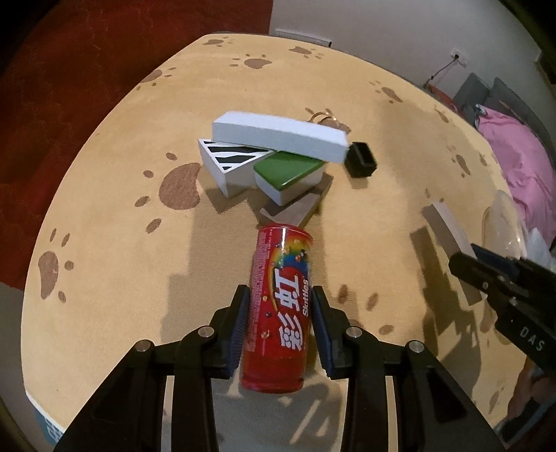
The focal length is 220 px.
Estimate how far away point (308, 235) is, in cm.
11.9
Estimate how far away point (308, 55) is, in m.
0.266
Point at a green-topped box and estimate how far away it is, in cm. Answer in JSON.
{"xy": [284, 176], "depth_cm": 12.6}
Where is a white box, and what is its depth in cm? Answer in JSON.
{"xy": [325, 143], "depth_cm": 12.2}
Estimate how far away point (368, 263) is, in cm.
15.0
